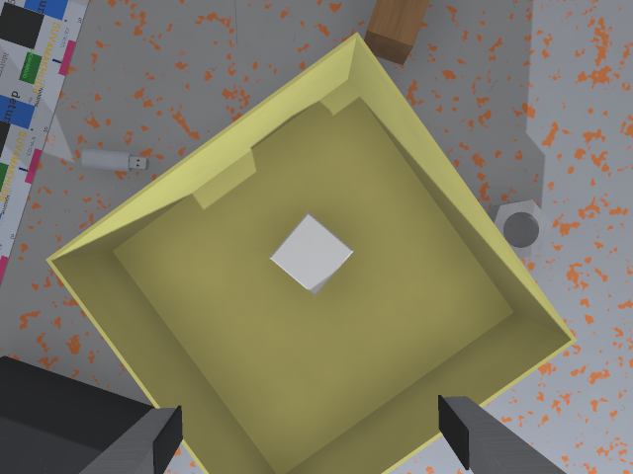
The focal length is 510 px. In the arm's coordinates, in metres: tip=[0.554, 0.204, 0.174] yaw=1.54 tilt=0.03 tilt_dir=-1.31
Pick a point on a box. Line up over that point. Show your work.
Box: pixel (56, 420)
Where the gripper would land: (315, 294)
Offset right in the picture ~ -0.163 m
Offset up in the picture ~ -0.070 m
Picture right, in the arm's axes = (cos(yaw), sin(yaw)) = (cos(1.54), sin(1.54)) = (0.031, 1.000)
Picture up, in the arm's axes = (-sin(yaw), cos(yaw)) = (-1.000, 0.031)
Move = offset right * picture right + offset up * picture up = -0.163 * (0.031, 1.000) + (-0.070) * (-1.000, 0.031) = (0.065, -0.165) m
Goal = tip + move = (0.554, 0.204) + (0.065, -0.165) = (0.619, 0.039) m
Length of the move = sqrt(0.065**2 + (-0.165)**2) = 0.177 m
Lined up before moving (within 0.02 m)? 0.177 >= 0.02, so no
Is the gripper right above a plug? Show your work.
Plug: pixel (113, 160)
Where the gripper would land: (315, 294)
Offset right in the picture ~ -0.140 m
Offset up in the picture ~ 0.096 m
Picture right, in the arm's axes = (cos(yaw), sin(yaw)) = (cos(1.54), sin(1.54)) = (0.031, 1.000)
Picture up, in the arm's axes = (-sin(yaw), cos(yaw)) = (-1.000, 0.031)
Move = offset right * picture right + offset up * picture up = -0.140 * (0.031, 1.000) + 0.096 * (-1.000, 0.031) = (-0.100, -0.137) m
Goal = tip + move = (0.554, 0.204) + (-0.100, -0.137) = (0.454, 0.067) m
Length of the move = sqrt((-0.100)**2 + (-0.137)**2) = 0.170 m
Lined up (within 0.02 m)? 0.170 >= 0.02, so no
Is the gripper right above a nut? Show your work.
Nut: pixel (532, 221)
Where the gripper would land: (315, 294)
Offset right in the picture ~ 0.154 m
Offset up in the picture ~ 0.042 m
Picture right, in the arm's axes = (cos(yaw), sin(yaw)) = (cos(1.54), sin(1.54)) = (0.031, 1.000)
Picture up, in the arm's axes = (-sin(yaw), cos(yaw)) = (-1.000, 0.031)
Move = offset right * picture right + offset up * picture up = 0.154 * (0.031, 1.000) + 0.042 * (-1.000, 0.031) = (-0.037, 0.155) m
Goal = tip + move = (0.554, 0.204) + (-0.037, 0.155) = (0.517, 0.359) m
Length of the move = sqrt((-0.037)**2 + 0.155**2) = 0.159 m
Lined up (within 0.02 m)? 0.159 >= 0.02, so no
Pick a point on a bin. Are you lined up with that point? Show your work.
Bin: pixel (289, 345)
Where the gripper would land: (315, 294)
Offset right in the picture ~ -0.022 m
Offset up in the picture ~ -0.042 m
Picture right, in the arm's axes = (cos(yaw), sin(yaw)) = (cos(1.54), sin(1.54)) = (0.031, 1.000)
Picture up, in the arm's axes = (-sin(yaw), cos(yaw)) = (-1.000, 0.031)
Move = offset right * picture right + offset up * picture up = -0.022 * (0.031, 1.000) + (-0.042) * (-1.000, 0.031) = (0.041, -0.023) m
Goal = tip + move = (0.554, 0.204) + (0.041, -0.023) = (0.595, 0.181) m
Length of the move = sqrt(0.041**2 + (-0.023)**2) = 0.047 m
Lined up (within 0.02 m)? 0.047 >= 0.02, so no
